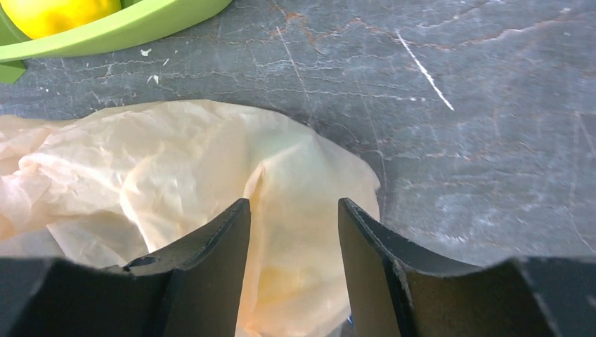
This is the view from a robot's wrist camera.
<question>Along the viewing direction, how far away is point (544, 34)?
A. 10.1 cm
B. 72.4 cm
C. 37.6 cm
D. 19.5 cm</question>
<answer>D</answer>
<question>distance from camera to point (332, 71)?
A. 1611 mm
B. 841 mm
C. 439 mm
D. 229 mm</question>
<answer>D</answer>
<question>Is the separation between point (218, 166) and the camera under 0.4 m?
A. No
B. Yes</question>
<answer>B</answer>
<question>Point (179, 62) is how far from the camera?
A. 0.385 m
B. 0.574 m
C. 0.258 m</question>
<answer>C</answer>
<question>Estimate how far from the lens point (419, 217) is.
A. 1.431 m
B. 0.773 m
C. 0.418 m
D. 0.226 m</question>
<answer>D</answer>
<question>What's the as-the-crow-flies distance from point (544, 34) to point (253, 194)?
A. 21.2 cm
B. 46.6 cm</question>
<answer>A</answer>
